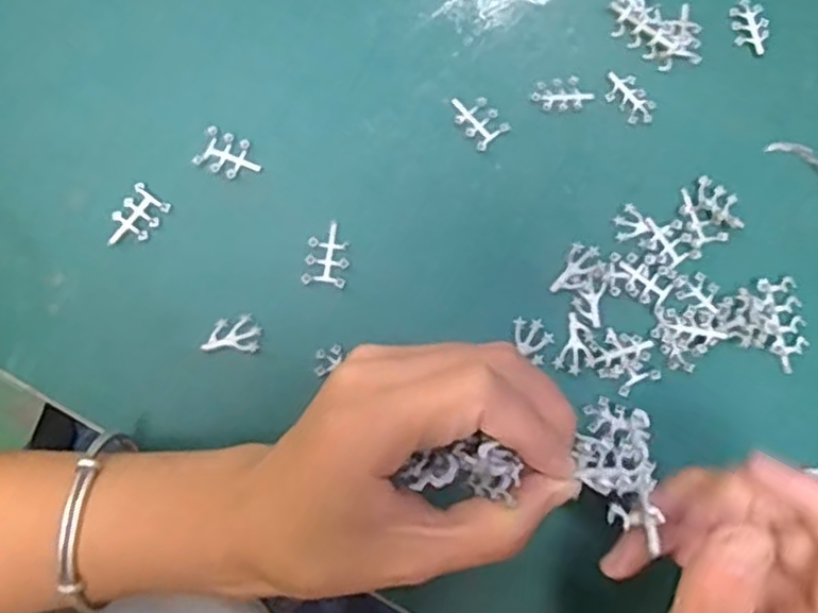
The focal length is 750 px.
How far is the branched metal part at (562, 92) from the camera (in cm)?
35.3
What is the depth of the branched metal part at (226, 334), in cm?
32.9
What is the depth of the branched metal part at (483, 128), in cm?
35.1
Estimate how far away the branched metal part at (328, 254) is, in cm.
33.7
